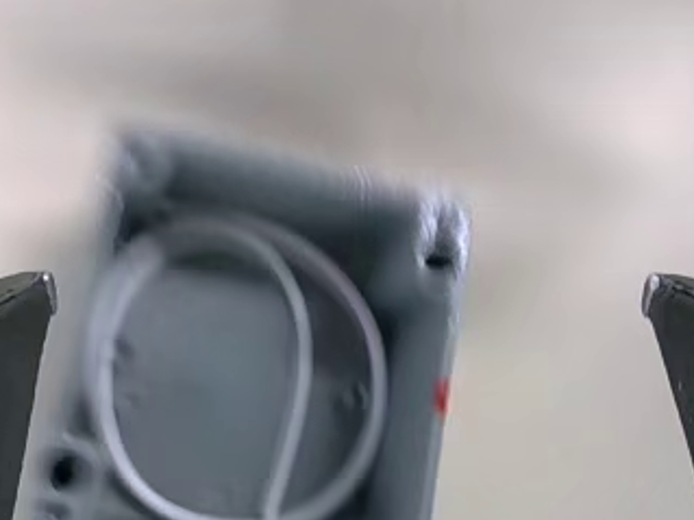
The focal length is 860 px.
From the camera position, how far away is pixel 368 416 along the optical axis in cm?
17.2

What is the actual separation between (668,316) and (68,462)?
9.8cm

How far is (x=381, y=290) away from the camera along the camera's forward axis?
178 millimetres

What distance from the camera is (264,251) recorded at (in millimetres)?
178

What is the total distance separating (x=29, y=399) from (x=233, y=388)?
91 mm

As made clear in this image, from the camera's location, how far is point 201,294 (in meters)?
0.183

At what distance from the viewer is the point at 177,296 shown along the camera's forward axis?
0.595 feet

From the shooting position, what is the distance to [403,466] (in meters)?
0.161

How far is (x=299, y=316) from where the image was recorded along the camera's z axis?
0.607 ft

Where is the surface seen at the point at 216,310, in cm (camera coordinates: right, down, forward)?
(-2.8, 1.1, 18.4)

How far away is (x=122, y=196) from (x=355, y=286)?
0.180 feet

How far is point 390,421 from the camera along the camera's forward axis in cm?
16.9

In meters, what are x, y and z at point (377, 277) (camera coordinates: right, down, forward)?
(0.006, 0.003, 0.178)

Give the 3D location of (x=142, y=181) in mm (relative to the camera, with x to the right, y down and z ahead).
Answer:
(-37, -14, 153)

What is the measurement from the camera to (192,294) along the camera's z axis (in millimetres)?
183
